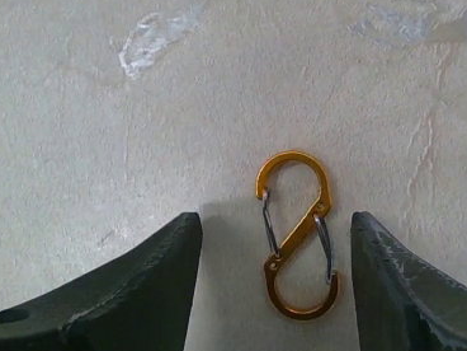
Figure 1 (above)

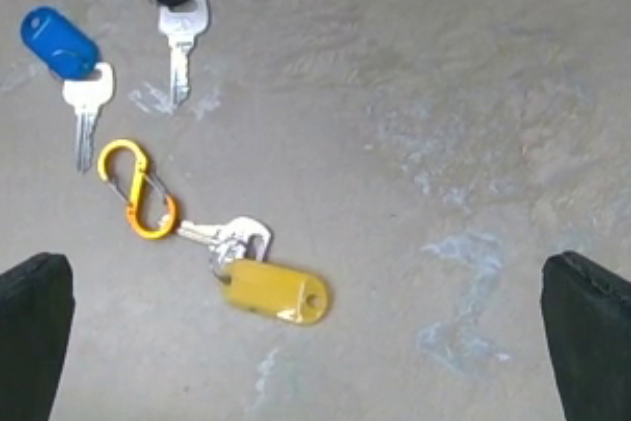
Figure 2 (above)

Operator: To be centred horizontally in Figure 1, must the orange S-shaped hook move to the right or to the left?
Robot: left
